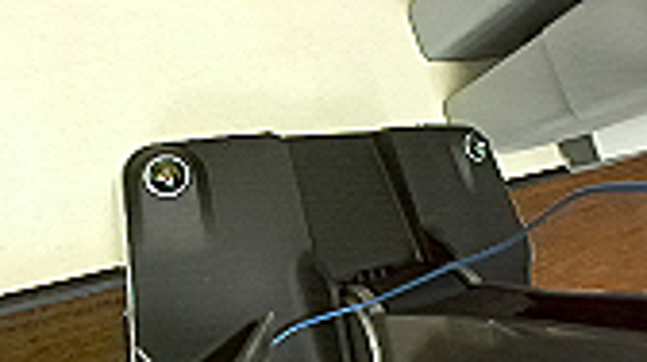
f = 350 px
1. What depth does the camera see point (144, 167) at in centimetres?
43.5 cm
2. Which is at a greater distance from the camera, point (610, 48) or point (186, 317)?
point (610, 48)
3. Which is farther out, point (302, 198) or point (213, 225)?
point (302, 198)
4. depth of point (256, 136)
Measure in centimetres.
51.1 cm
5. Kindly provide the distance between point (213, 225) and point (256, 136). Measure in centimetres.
14.3 cm
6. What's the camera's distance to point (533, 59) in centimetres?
71.8 cm
